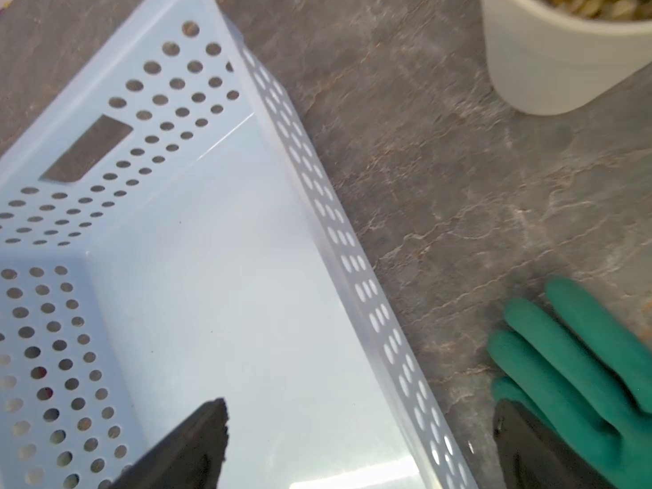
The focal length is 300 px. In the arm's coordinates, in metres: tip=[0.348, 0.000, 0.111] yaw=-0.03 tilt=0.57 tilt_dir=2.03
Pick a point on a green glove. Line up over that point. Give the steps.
Green glove: pixel (650, 430)
Going straight down, the gripper lands at: (403, 344)
Gap right in the picture ≈ 0.114 m
Gap up in the picture ≈ -0.023 m
Picture right, in the arm's axes = (cos(yaw), sin(yaw)) = (cos(-0.03), sin(-0.03)) = (1.000, -0.030)
Picture up, in the arm's axes = (-sin(yaw), cos(yaw)) = (0.030, 1.000)
Move = gap right × picture right + gap up × picture up = 0.114 × (1.000, -0.030) + (-0.023) × (0.030, 1.000) = (0.113, -0.026) m
Target = tip + move = (0.348, 0.000) + (0.113, -0.026) = (0.461, -0.026) m
Length of the move = √(0.113² + (-0.026)²) = 0.116 m
Lined up before moving (within 0.02 m)? 0.116 ≥ 0.02, so no
